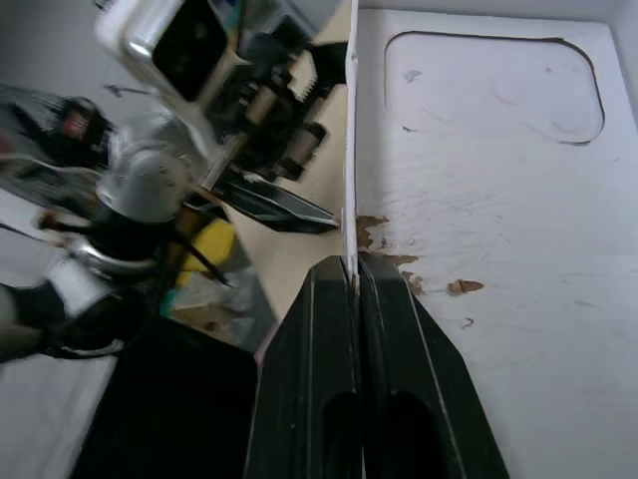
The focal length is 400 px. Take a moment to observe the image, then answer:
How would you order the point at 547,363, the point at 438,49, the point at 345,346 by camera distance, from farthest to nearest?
the point at 438,49 → the point at 547,363 → the point at 345,346

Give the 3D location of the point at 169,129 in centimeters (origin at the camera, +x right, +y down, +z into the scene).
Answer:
(-9.1, -6.9, 24.7)

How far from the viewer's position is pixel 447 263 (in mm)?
115

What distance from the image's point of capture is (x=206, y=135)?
0.694 ft

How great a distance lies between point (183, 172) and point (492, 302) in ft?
0.70

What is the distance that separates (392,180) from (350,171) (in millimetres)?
36

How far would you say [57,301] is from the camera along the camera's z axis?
0.29m

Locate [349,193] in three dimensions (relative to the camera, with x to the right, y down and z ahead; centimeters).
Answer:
(0.8, -1.1, 9.2)

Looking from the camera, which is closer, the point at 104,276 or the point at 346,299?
the point at 346,299

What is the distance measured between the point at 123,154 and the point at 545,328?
24.2 cm

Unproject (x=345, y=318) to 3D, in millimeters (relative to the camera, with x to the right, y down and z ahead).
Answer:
(5, 14, 68)

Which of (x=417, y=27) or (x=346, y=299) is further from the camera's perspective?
(x=417, y=27)

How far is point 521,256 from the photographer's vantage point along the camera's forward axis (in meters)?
0.12

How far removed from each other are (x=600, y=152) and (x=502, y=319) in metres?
0.08

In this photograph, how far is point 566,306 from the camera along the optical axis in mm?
110

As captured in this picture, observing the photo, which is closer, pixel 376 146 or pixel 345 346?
pixel 345 346

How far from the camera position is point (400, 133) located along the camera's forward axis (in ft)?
0.45

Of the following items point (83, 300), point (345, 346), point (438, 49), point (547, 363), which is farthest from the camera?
point (83, 300)

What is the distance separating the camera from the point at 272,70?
0.661 feet

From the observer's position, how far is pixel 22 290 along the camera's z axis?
0.29 m

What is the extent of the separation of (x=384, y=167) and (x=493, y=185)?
37 mm

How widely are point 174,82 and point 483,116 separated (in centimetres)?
13.3

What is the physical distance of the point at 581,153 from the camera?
138mm
